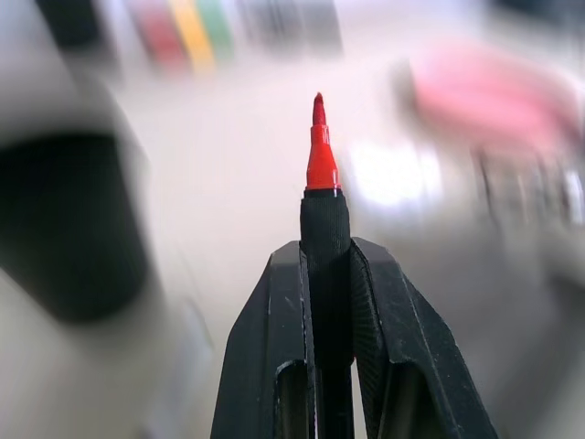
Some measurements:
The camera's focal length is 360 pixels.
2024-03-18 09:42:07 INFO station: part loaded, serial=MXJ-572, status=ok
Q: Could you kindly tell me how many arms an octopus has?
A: An octopus has eight arms.
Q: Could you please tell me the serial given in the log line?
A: MXJ-572
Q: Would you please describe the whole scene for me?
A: Two black gripper fingers hold a dark marker with a red tip pointing upward in the middle of the view. Behind it is a pale surface that is strongly blurred. A large dark rounded shape sits on the left, a pink shape is at the upper right, and some coloured patches appear along the top.
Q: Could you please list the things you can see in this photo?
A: Red-tipped marker, black gripper fingers, blurry dark round object, blurry pink object
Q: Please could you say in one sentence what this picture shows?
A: The picture shows a black gripper holding a red-tipped marker upright in front of a blurred, pale background.
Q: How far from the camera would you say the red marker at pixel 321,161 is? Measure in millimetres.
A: 98 mm, roughly.
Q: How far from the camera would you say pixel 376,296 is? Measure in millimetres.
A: Estimated at 69 mm.
